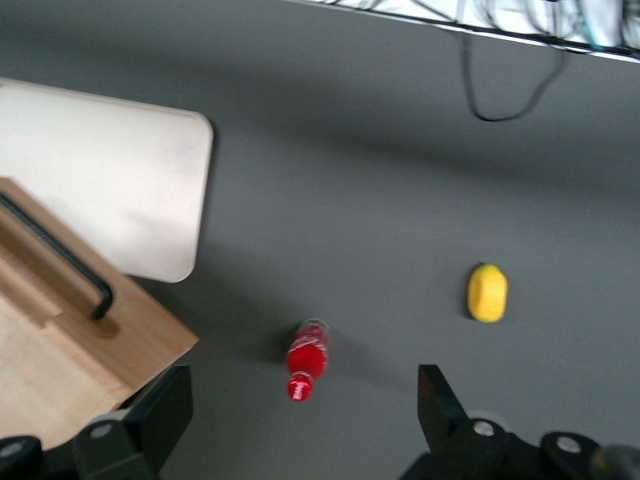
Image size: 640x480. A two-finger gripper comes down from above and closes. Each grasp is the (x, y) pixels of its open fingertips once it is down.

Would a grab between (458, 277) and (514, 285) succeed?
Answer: Yes

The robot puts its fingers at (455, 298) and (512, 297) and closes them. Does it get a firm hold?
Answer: Yes

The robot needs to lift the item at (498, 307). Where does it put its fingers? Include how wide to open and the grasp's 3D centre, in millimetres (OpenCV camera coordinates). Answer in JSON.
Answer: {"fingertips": [[460, 286], [510, 294]], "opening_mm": 78, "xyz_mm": [245, 77, 585]}

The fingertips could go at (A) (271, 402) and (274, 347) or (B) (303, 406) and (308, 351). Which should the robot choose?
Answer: B

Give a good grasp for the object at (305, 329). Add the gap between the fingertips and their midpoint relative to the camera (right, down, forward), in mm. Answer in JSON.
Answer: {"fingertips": [[283, 368], [323, 378]], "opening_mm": 50, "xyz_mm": [-26, 162, 466]}

